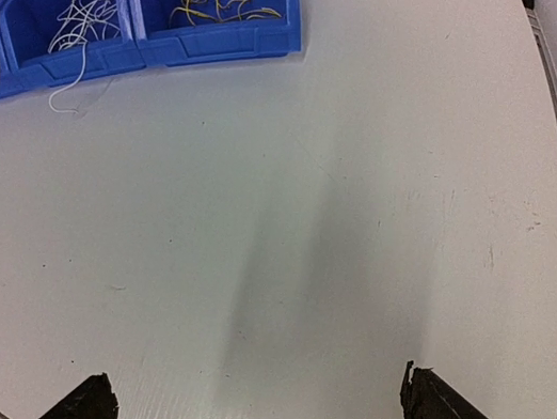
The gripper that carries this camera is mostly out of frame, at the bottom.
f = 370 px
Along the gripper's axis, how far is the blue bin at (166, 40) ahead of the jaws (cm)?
Roughly 28.4 cm.

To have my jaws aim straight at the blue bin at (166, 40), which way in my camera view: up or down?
Up.

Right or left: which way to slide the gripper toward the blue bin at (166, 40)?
Left.

